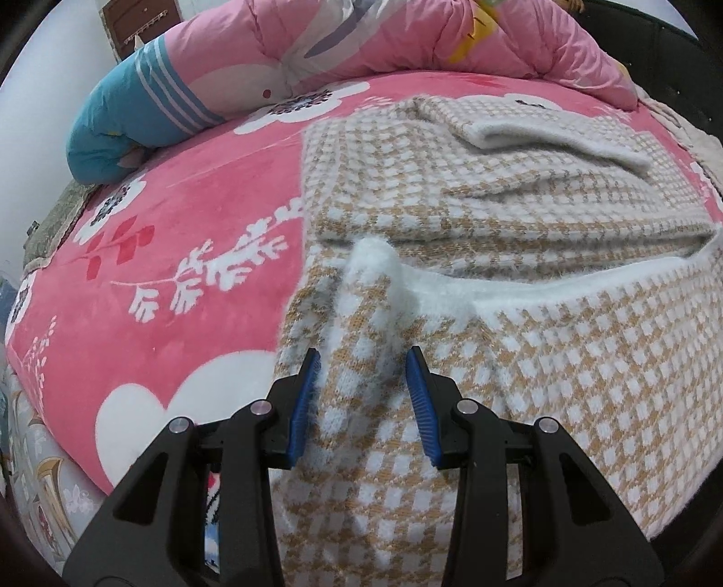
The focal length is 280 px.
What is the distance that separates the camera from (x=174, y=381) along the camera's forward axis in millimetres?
135

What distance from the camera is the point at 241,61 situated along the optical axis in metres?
0.34

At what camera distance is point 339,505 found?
8.6cm

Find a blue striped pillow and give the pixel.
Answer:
(130,117)

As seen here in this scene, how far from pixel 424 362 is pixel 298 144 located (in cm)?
27.6

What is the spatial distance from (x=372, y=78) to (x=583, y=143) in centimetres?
43.2

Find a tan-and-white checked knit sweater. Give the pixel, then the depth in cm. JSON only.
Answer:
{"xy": [519, 198], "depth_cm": 14.1}

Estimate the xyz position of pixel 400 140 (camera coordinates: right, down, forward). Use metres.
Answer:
(0.027, -0.106, 0.172)

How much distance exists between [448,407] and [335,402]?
0.136ft

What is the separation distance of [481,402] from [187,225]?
27.4cm

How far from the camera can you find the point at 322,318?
0.408 feet

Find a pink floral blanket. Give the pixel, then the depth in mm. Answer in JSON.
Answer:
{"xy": [179, 216], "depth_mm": 241}

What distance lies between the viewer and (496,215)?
130mm

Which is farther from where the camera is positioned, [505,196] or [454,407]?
[505,196]

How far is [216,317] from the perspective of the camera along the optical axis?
157 mm

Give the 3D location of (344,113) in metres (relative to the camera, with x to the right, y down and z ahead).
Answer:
(-0.024, -0.248, 0.329)

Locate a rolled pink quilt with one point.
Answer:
[361, 39]

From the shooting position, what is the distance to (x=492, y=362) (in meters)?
0.10

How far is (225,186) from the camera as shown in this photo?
0.25m

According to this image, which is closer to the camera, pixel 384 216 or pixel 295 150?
pixel 384 216

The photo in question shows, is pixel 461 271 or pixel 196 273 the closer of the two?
pixel 461 271
